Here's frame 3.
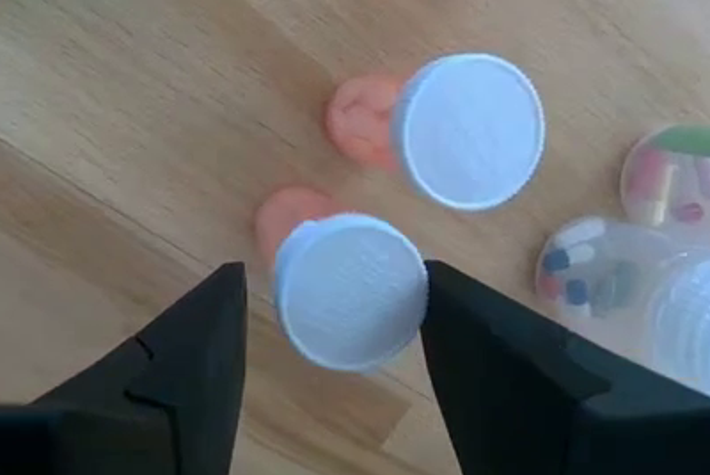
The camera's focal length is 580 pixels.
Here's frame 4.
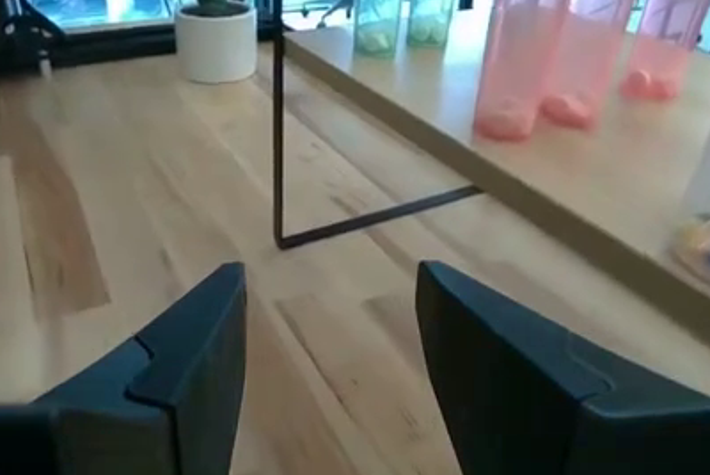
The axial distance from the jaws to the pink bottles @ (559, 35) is 4.2 inches.
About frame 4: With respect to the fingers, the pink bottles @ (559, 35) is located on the right.
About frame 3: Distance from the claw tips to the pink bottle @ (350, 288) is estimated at 0.6 inches.
